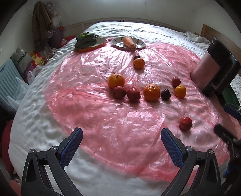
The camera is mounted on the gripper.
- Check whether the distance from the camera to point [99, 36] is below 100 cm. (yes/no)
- yes
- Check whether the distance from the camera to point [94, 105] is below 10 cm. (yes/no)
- no
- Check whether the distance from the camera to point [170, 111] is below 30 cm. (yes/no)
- yes
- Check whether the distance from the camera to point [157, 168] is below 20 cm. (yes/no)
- yes
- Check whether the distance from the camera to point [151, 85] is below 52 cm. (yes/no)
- yes
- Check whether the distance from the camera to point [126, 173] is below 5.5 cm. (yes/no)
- no
